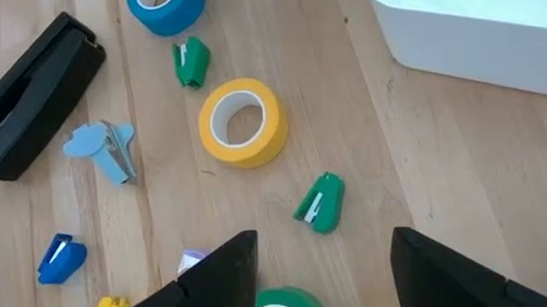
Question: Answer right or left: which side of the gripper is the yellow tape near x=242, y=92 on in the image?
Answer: left

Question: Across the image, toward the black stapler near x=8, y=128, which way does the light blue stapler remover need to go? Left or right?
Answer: left

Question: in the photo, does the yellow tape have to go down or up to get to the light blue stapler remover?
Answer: down

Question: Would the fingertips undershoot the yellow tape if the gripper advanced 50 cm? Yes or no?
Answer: No.

